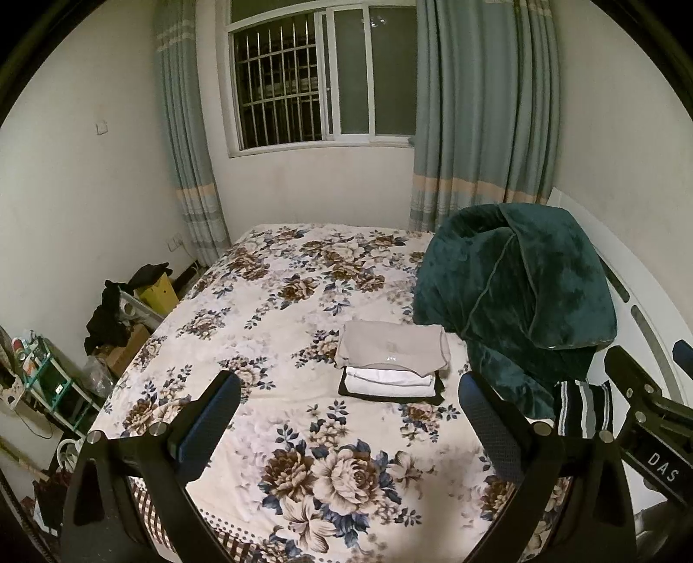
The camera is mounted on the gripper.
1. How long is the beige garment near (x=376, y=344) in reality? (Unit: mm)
~319 mm.
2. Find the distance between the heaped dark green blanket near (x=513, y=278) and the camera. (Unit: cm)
~80.9 cm.
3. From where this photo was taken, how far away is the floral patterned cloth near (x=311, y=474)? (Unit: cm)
~55.0 cm.
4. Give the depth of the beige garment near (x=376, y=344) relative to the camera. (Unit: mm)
~723 mm.
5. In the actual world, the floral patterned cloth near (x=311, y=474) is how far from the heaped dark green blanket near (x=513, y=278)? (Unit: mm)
~875 mm.
